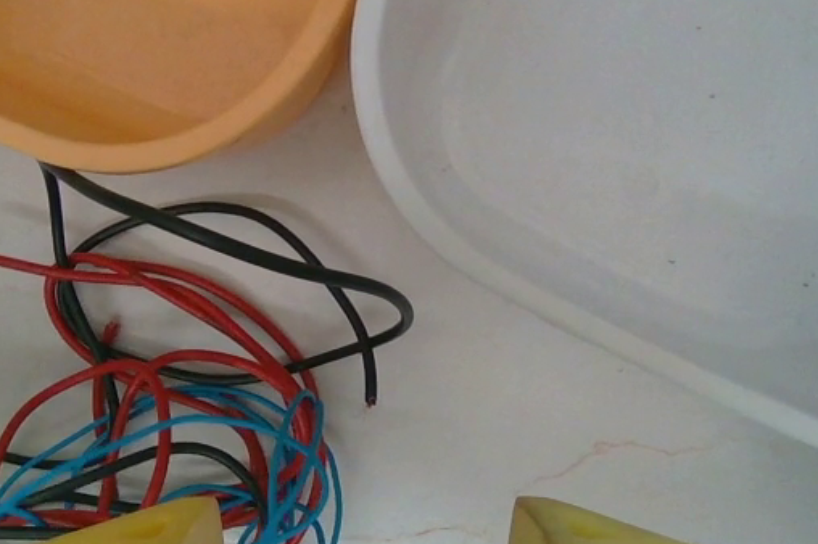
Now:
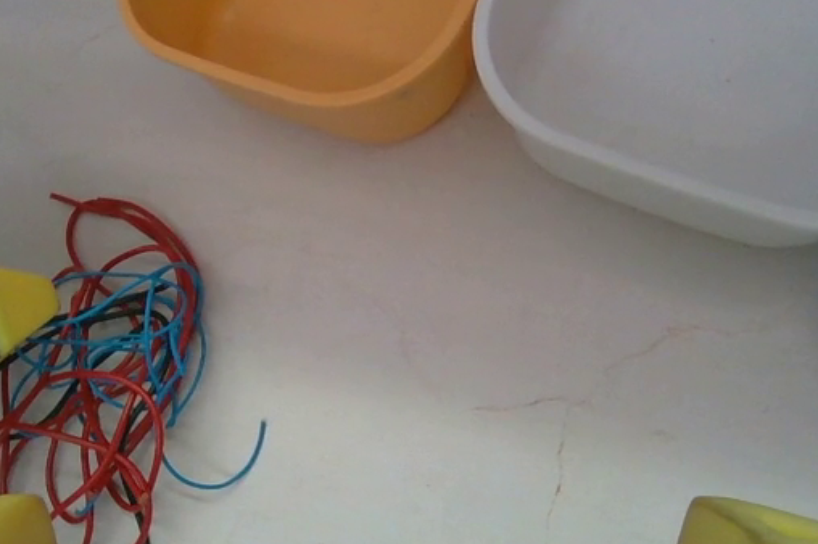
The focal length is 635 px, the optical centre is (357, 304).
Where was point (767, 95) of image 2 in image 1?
[759, 126]
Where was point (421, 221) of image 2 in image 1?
[268, 275]
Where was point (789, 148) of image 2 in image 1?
[775, 209]
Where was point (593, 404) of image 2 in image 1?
[496, 535]
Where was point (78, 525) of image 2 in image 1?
out of view
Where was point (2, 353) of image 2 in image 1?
moved
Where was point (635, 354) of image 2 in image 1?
[552, 475]
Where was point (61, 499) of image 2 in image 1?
out of view
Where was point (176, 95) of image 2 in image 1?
out of view
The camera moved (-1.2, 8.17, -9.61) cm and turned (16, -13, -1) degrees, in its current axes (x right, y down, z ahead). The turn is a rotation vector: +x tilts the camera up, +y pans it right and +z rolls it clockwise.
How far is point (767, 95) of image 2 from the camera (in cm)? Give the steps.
Same point in image 1: (759, 126)
Lens distortion: small
Without the rotation = (759, 126) rotated by (-16, 13, 1) degrees = (977, 302)
Disparity in x = 977 - 767 = 210 px
Pixels from centre = 977 - 357 = 620 px
Depth = (focal length · move right - pixels from centre · move ahead) / disparity = (635 · (-1.2) - 620 · (-9.61)) / 210 = (-762 - (-5958.2)) / 210 = 5196.2 / 210 = 24.7 cm
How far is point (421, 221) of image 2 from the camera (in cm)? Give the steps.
Same point in image 1: (268, 275)
Lens distortion: small
Without the rotation = (268, 275) rotated by (-16, 13, 1) degrees = (412, 455)
Disparity in y = 455 - 221 = 234 px
Pixels from centre = 455 - 304 = 151 px
Depth = (focal length · move down - pixels from centre · move ahead) / disparity = (635 · 8.17 - 151 · (-9.61)) / 234 = (5187.95 - (-1451.11)) / 234 = 6639.06 / 234 = 28.4 cm
